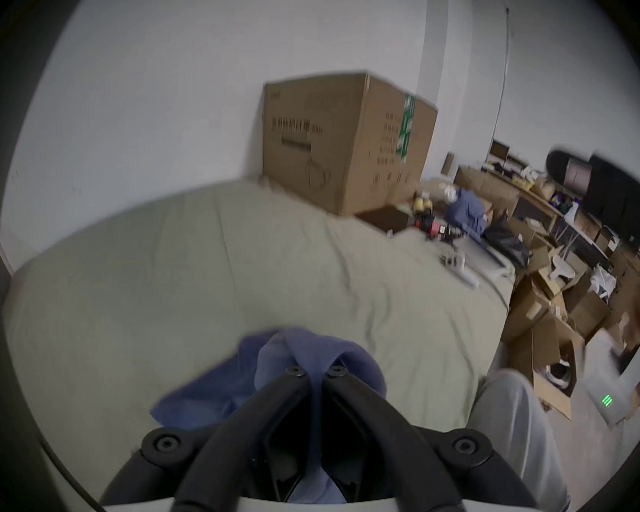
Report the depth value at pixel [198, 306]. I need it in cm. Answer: 36 centimeters
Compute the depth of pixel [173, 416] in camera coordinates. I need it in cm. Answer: 20 centimeters
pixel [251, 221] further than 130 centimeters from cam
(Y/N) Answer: N
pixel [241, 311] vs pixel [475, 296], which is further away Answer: pixel [475, 296]
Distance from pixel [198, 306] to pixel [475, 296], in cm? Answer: 68 centimeters
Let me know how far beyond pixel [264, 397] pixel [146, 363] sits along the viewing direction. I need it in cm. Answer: 18 centimeters
